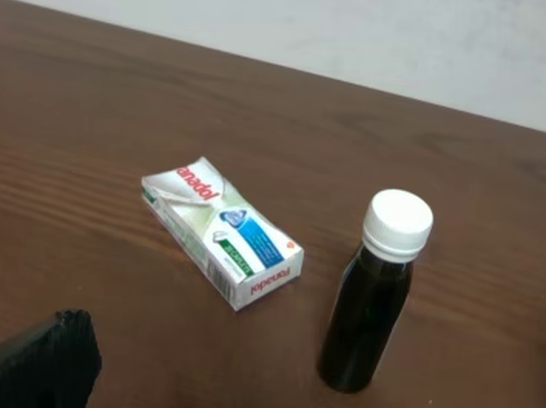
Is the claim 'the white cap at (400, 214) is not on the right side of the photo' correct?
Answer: No
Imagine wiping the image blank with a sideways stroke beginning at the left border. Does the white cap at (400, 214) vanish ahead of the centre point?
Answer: No
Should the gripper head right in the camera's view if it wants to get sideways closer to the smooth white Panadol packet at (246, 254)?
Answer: No
